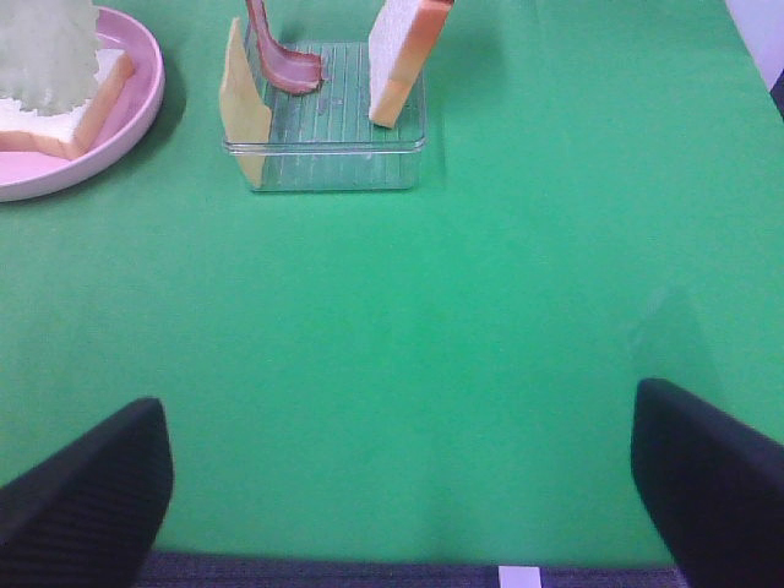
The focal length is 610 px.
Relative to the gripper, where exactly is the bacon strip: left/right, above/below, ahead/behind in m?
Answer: 0.075 left; 0.046 up; 0.428 forward
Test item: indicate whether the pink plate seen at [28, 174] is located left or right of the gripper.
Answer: left
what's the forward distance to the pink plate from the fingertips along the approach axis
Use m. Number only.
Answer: 0.339
